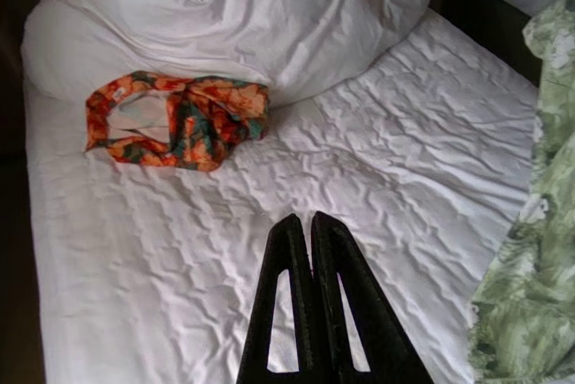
Let me know whether the orange floral garment exceeds 40 centimetres in width. No.
distance the white duvet near (395, 152) and the orange floral garment near (214, 105) 40.3 centimetres.
